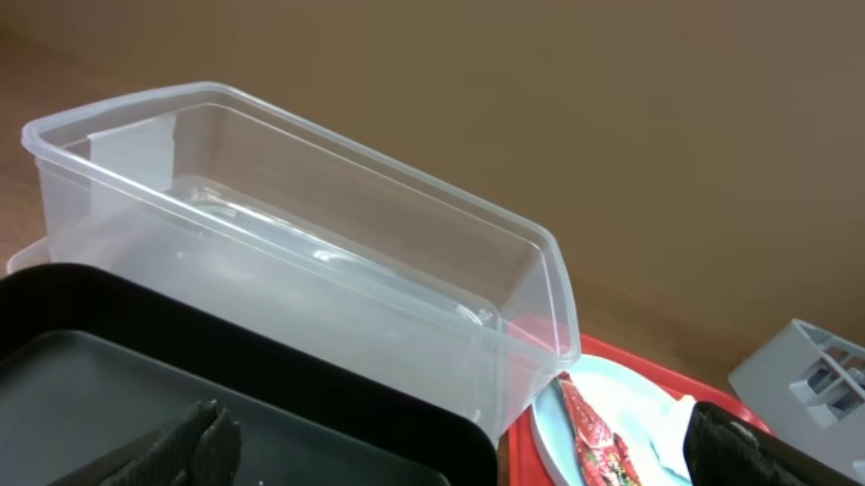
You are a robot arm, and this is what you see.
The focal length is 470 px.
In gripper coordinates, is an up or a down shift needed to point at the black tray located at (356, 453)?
Down
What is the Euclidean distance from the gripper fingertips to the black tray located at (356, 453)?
Around 0.205 meters
